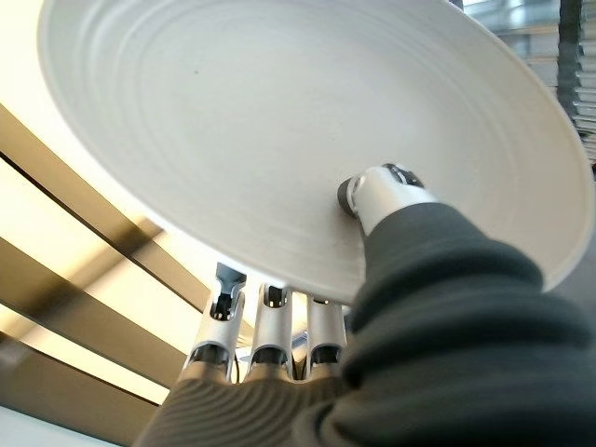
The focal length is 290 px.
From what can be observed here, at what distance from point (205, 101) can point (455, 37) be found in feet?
0.501

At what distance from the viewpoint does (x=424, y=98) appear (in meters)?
0.168

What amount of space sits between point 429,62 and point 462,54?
0.060 feet

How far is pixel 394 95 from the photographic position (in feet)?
0.546

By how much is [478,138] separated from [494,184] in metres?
0.030

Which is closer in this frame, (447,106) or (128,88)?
(128,88)

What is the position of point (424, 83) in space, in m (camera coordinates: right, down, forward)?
(0.075, -0.087, 0.170)

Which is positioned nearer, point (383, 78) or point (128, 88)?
point (128, 88)

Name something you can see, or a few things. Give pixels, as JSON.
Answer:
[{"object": "white plate", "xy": [280, 141]}]

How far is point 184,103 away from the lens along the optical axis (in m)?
0.122

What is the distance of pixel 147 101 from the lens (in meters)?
0.114

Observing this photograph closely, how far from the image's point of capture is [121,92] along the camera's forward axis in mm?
108

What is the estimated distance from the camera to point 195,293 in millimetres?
497

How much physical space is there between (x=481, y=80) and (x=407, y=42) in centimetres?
4.9

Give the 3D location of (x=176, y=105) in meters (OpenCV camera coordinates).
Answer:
(-0.050, -0.052, 0.120)

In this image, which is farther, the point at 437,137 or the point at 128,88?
the point at 437,137

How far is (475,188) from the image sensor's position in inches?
5.63

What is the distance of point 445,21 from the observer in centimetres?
17.2
